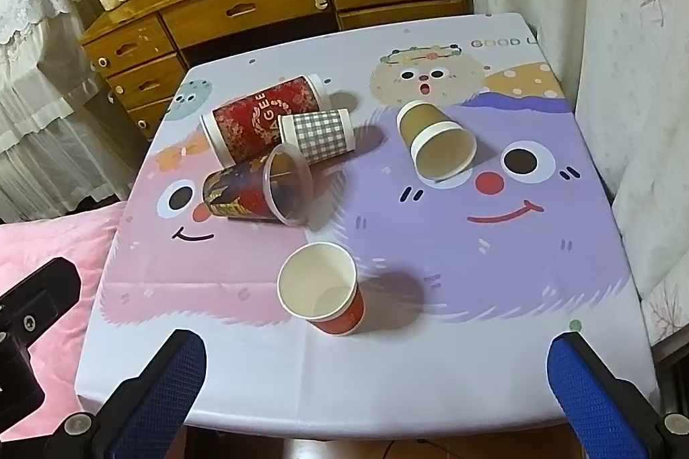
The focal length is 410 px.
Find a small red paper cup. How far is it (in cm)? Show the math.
Location: (319, 293)
Endpoints: (279, 299), (357, 282)
Apparent span = √((357 - 279)² + (299 - 282)²) = 80 px
Physical span ≈ 7.3 cm
Depth = focal length · physical span / apparent span = 410 · 7.3 / 80 = 37.4 cm
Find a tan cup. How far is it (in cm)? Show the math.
Location: (443, 150)
Endpoints: (422, 101), (455, 175)
Apparent span = √((455 - 422)² + (175 - 101)²) = 81 px
Physical span ≈ 10.2 cm
Depth = focal length · physical span / apparent span = 410 · 10.2 / 81 = 51.6 cm
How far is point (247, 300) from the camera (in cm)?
46.0
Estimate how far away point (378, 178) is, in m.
0.528
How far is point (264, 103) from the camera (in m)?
0.549
